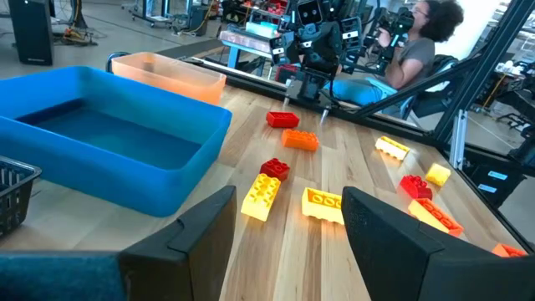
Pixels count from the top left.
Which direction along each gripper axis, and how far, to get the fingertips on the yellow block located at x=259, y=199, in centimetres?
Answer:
It's 2.2cm left, 10.3cm down and 18.1cm forward in the gripper's frame.
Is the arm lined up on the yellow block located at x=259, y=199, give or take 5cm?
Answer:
No
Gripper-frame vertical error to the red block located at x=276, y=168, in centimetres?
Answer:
The TCP, moving up or down in the gripper frame to center on the red block located at x=276, y=168, needs to go 9.7cm down.
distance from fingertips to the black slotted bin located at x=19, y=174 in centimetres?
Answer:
My estimate: 24.7cm.
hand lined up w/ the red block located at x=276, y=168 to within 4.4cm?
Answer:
No
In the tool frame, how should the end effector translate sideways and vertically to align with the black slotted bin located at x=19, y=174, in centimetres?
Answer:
It's 21.9cm left and 3.8cm down.
